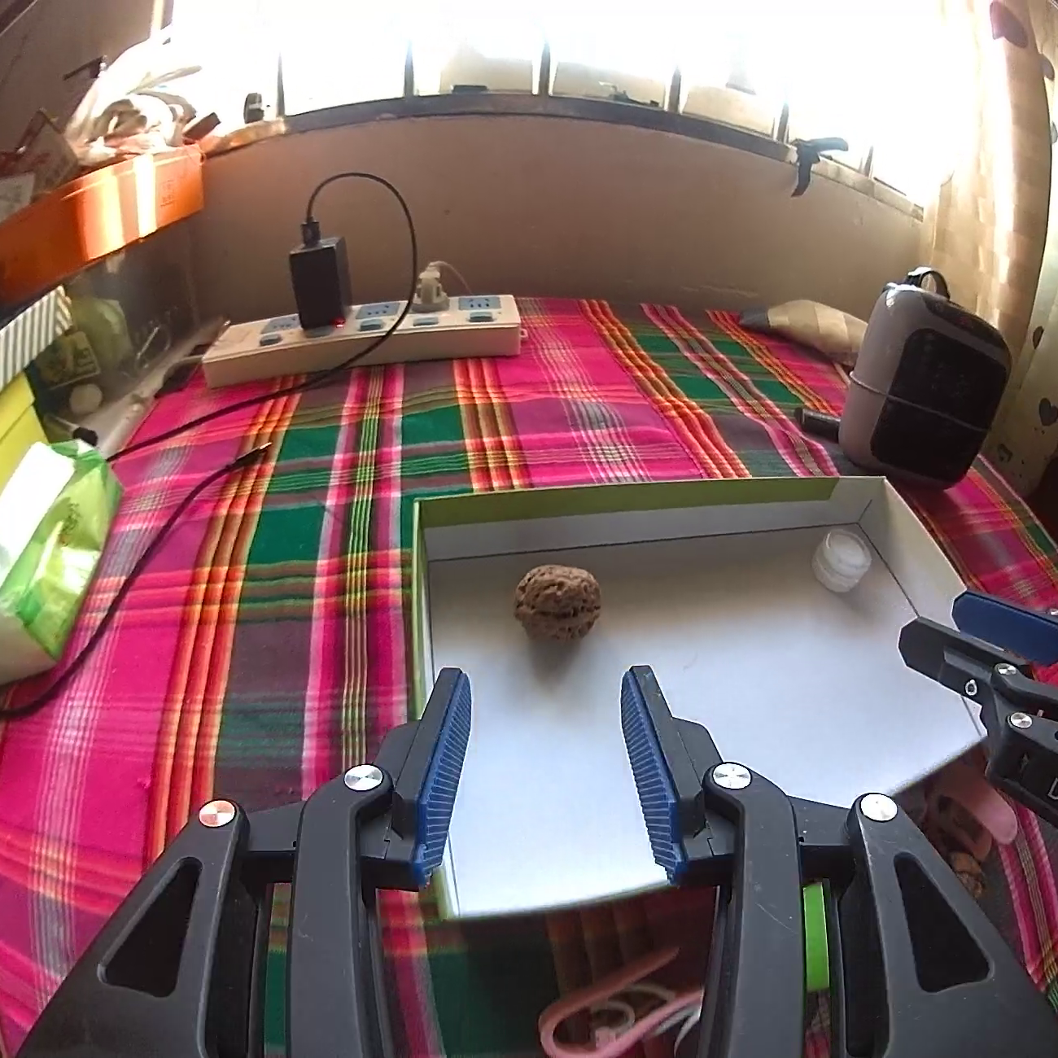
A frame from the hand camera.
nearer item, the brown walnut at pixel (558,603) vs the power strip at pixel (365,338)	The brown walnut
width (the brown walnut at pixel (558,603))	0.031 m
